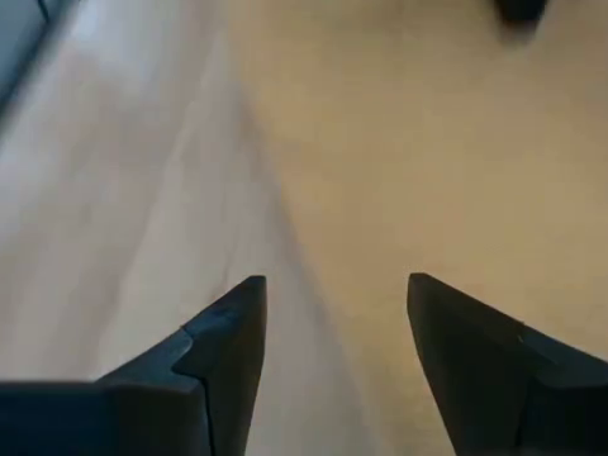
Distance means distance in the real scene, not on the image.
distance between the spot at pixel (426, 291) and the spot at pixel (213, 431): 5.5cm
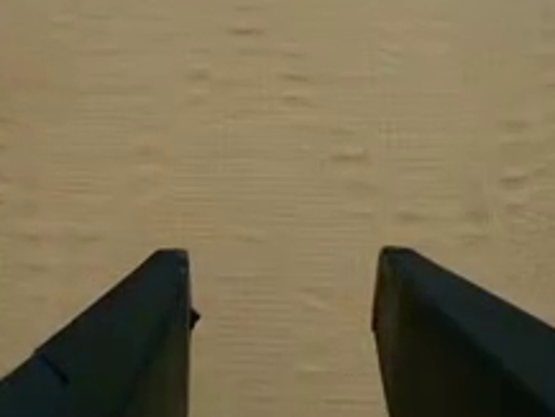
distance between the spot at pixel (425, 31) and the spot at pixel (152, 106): 6.4cm
